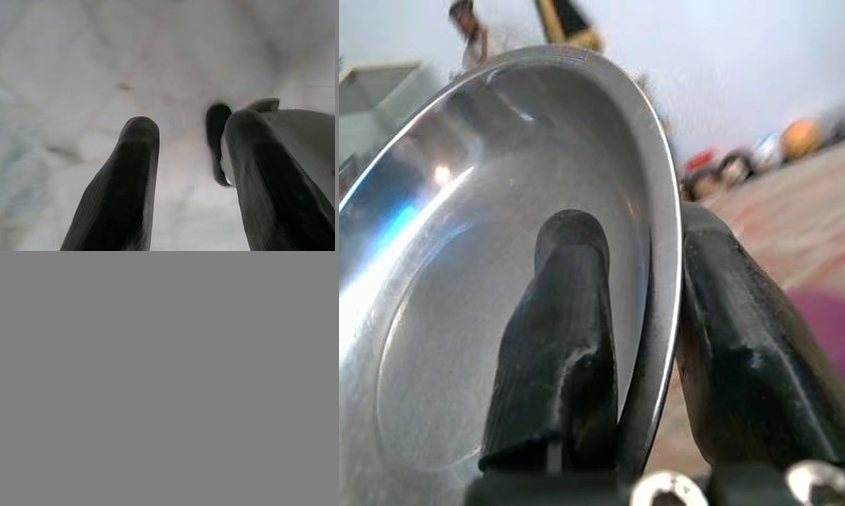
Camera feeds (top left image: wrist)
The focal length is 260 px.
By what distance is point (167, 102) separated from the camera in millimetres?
603

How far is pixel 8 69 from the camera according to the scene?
0.714 m

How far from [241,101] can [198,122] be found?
10.8cm

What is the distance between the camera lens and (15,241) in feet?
2.524

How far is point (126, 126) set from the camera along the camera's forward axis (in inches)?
3.79

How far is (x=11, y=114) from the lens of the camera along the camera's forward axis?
71.6 centimetres

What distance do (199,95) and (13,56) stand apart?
0.531 metres

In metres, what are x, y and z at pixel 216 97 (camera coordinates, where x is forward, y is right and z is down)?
(0.582, 0.112, -0.064)

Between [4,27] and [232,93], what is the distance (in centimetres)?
65.3

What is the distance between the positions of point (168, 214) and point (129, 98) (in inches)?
11.80

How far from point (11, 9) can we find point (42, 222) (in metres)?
0.603

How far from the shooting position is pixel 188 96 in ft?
1.943

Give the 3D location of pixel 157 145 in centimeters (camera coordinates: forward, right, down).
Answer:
(9.0, -0.3, 0.7)

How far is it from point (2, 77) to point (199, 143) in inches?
22.74

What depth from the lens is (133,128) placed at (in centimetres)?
8.7

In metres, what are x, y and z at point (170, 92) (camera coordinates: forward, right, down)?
(0.599, 0.007, -0.077)

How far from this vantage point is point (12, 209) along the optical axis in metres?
0.754

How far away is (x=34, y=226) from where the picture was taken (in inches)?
29.52
